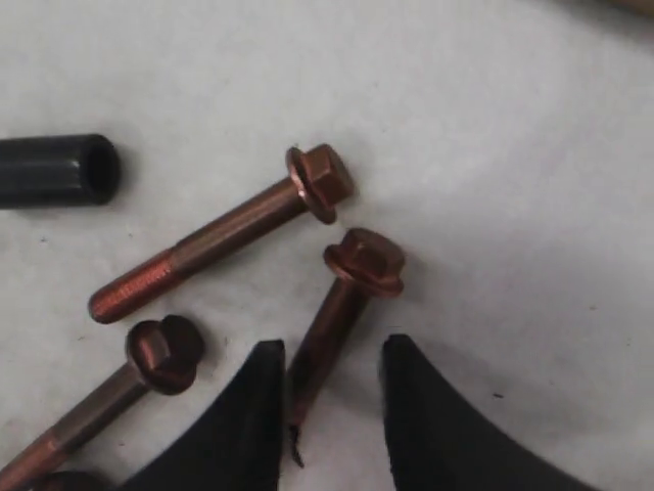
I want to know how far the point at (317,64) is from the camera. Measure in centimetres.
11.5 centimetres.
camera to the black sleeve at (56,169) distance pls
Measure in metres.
0.110 metres.
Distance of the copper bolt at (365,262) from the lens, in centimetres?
11.3 centimetres.
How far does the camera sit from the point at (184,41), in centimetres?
11.7 centimetres.
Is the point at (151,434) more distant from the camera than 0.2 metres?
No.
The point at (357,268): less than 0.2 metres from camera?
Yes.
